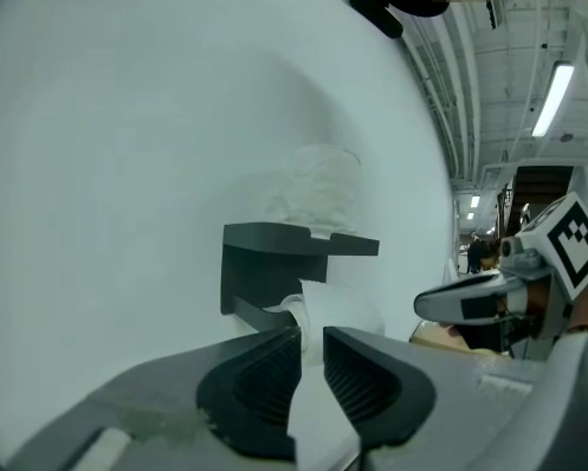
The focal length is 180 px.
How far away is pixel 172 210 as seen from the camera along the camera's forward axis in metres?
0.149

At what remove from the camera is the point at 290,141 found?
229 millimetres

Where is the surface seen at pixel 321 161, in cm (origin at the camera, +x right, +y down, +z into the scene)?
(2.5, -7.1, 16.1)

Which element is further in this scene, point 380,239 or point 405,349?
point 380,239

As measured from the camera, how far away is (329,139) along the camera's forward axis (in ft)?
0.914

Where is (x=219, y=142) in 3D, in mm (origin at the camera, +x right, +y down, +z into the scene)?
(-80, -98, 171)

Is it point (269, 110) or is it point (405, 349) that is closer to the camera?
point (405, 349)

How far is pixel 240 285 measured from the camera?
196 millimetres

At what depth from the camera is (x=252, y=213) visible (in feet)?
0.661

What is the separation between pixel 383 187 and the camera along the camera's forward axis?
1.376ft

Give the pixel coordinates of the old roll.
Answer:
(335, 315)

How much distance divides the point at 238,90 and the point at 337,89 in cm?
22.5

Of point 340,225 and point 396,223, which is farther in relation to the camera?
point 396,223

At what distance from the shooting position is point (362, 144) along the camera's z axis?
348 mm

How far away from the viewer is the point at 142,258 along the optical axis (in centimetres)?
13.4

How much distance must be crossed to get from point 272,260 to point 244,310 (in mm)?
74

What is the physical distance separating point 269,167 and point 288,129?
0.067 metres

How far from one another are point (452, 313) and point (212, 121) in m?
0.309
